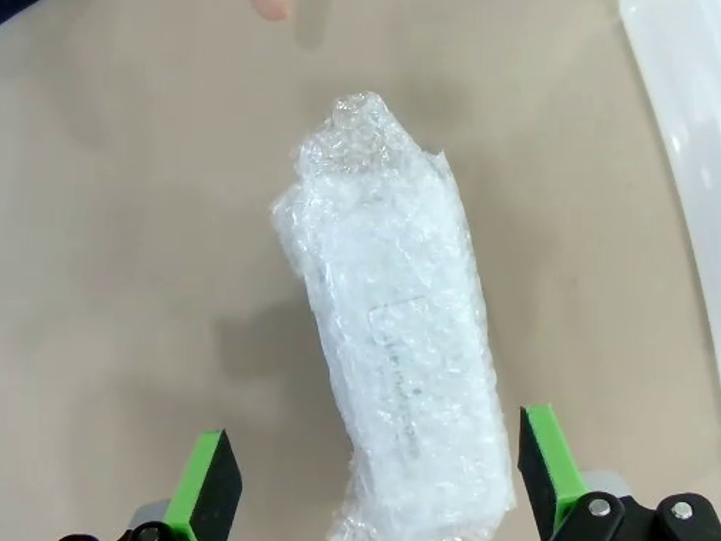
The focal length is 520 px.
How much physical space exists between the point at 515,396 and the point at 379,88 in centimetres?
17.0

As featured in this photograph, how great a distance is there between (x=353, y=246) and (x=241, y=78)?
0.399 feet

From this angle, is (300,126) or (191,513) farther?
(300,126)

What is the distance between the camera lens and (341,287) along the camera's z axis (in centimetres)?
16.8

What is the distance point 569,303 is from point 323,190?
0.513 ft

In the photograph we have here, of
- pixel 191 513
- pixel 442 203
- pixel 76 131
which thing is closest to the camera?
pixel 191 513

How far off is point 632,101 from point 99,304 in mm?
299

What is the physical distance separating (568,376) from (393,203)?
158 millimetres

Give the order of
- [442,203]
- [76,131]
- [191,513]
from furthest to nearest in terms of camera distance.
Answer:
[76,131] → [442,203] → [191,513]

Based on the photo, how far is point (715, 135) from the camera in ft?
0.618

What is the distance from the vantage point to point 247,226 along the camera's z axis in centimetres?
24.2

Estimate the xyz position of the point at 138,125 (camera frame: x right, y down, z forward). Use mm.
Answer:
(-109, -71, 234)

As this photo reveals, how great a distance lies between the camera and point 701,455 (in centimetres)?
27.1

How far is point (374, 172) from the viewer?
0.163 metres

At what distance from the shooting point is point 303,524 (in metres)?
0.261

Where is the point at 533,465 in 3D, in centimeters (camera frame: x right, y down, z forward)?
(4.3, 4.8, 11.8)

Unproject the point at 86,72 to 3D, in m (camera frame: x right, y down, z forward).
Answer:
(-0.140, -0.102, 0.229)

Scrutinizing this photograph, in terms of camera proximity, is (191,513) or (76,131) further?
(76,131)

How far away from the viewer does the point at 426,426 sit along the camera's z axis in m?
0.176

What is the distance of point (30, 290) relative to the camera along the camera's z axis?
23.9 centimetres

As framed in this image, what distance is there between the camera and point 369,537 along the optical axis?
0.184m

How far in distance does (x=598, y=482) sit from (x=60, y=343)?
10.05 inches

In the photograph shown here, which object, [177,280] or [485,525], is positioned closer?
[485,525]
